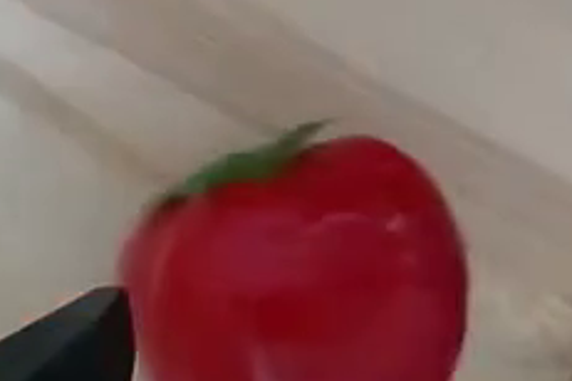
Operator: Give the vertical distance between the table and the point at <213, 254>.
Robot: 53 mm
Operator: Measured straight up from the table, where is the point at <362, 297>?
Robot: 60 mm
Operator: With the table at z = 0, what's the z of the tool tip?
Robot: 89 mm
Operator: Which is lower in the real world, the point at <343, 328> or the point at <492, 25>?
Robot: the point at <492, 25>
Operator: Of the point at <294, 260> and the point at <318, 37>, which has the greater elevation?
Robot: the point at <294, 260>
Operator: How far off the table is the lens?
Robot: 190 mm
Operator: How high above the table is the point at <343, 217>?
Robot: 58 mm
